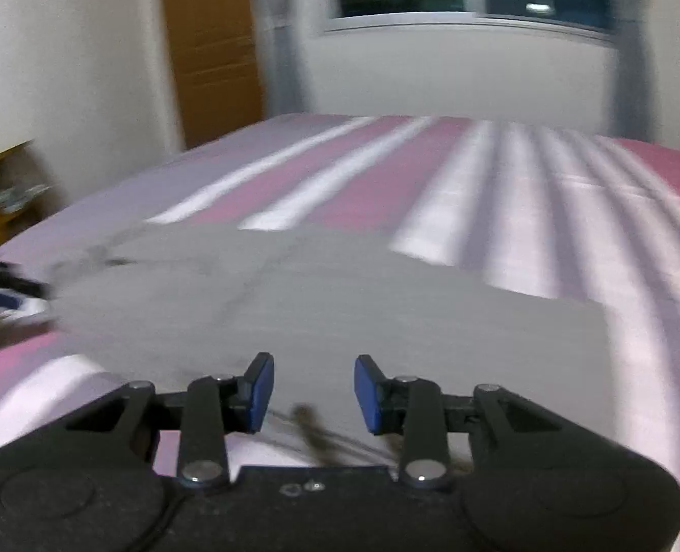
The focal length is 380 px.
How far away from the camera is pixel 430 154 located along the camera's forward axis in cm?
72.5

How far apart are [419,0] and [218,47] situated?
4.108 feet

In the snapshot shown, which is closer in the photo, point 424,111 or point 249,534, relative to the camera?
point 249,534

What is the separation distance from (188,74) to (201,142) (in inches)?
19.92

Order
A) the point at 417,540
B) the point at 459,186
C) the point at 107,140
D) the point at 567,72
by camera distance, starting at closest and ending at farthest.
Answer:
the point at 417,540, the point at 459,186, the point at 567,72, the point at 107,140

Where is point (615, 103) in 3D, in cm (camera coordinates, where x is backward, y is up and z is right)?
(-135.3, 85.0, 137.7)

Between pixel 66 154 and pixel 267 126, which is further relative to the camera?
pixel 66 154

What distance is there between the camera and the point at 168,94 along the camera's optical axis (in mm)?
2268

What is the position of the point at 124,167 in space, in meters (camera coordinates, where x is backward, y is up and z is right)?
(-2.152, 0.733, -1.431)

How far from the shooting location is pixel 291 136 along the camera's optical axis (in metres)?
1.01

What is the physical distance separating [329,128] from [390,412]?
1.10 meters

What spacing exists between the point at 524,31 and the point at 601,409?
78.00 inches

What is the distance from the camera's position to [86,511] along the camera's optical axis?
3.8cm

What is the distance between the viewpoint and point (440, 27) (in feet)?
5.26

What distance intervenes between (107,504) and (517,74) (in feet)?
6.83

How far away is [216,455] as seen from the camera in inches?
2.35

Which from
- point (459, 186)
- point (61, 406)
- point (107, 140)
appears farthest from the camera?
point (107, 140)

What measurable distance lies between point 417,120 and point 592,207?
76.8 centimetres

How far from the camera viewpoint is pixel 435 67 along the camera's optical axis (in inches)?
67.44

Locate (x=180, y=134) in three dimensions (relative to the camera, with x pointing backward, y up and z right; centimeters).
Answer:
(-240.9, 102.5, -113.3)

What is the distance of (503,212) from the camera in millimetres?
453

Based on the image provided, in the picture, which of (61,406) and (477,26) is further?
(477,26)

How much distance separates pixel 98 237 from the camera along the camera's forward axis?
0.51m
